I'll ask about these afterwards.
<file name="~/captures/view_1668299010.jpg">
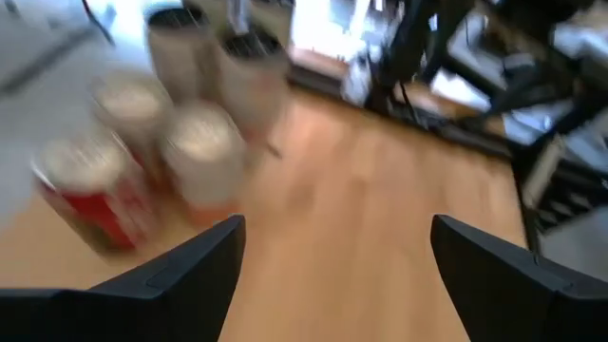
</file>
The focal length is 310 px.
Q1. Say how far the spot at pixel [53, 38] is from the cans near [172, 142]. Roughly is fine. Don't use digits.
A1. eighty-four inches

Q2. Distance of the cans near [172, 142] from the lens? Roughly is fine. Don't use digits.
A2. ten inches

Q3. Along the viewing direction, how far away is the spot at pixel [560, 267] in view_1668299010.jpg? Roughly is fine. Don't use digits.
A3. three inches

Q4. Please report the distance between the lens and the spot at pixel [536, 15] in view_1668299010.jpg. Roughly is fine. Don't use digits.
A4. eleven inches

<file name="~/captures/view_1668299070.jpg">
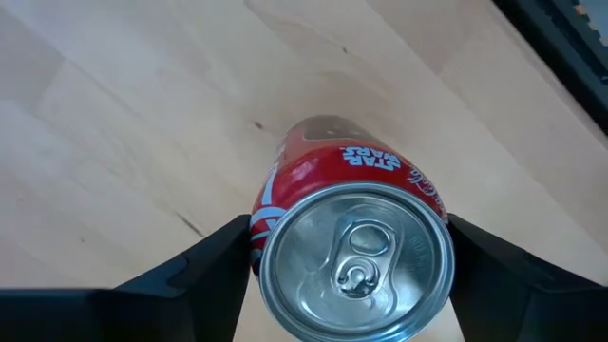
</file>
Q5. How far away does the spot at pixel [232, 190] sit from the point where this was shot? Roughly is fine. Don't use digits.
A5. eight inches

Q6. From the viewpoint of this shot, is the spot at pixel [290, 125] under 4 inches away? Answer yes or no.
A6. no

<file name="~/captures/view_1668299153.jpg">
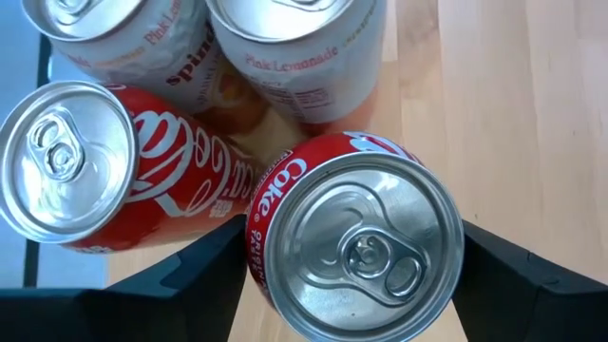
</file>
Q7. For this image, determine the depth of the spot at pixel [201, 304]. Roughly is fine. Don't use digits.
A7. three inches

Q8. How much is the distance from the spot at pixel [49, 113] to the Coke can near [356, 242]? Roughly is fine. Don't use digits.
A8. four inches

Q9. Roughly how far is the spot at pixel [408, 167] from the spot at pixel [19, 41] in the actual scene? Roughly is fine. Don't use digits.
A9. eighty-one inches

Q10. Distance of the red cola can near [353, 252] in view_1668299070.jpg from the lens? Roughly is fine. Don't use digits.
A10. three inches

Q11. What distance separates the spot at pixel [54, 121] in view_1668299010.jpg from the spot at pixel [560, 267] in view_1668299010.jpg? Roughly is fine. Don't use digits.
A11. seventy-three inches

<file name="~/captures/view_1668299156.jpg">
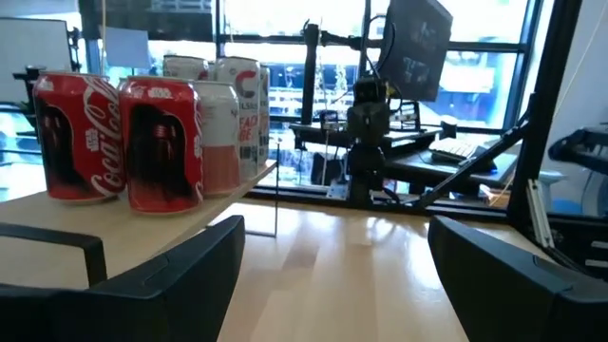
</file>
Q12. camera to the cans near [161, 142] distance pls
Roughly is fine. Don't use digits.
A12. ten inches

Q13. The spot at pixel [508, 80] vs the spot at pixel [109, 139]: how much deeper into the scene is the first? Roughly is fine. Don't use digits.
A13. one hundred nineteen inches

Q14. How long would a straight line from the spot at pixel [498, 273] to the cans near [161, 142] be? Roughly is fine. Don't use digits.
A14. ten inches

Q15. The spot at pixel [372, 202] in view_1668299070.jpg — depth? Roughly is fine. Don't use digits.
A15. three inches

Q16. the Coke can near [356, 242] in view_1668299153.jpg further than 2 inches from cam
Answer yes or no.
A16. yes

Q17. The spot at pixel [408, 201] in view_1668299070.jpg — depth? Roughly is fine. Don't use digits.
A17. three inches

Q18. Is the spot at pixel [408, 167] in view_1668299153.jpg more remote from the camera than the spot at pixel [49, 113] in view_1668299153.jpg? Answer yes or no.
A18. no

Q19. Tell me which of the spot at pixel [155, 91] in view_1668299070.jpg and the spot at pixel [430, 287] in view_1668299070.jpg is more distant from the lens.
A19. the spot at pixel [155, 91] in view_1668299070.jpg

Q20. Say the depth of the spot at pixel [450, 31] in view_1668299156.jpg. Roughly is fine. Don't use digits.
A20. fifty-one inches

